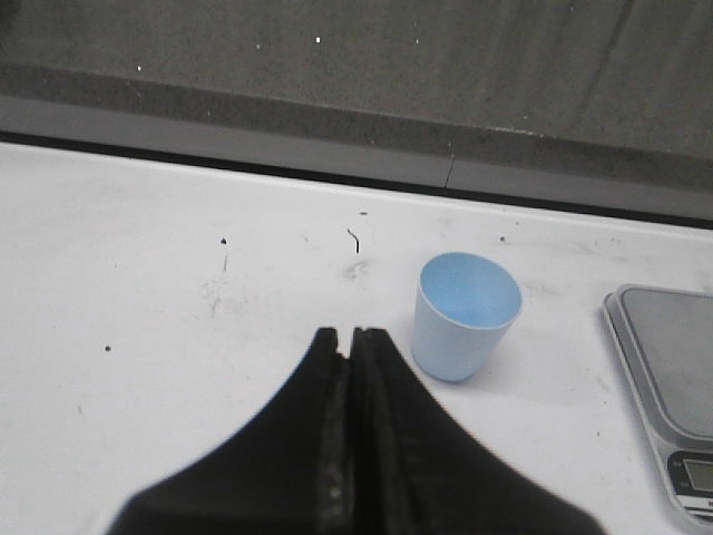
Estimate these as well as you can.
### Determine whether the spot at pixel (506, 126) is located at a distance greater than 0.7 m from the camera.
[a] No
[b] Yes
a

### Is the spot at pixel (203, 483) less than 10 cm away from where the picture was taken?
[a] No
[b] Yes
b

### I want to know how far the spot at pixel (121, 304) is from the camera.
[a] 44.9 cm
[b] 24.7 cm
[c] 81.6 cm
a

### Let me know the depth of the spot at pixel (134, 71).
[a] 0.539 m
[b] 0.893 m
a

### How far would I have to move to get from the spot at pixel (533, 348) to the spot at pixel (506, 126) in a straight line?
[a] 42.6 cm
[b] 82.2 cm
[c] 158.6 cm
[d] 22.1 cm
d

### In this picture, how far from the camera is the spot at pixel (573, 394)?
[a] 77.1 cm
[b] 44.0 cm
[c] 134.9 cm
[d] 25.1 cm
b

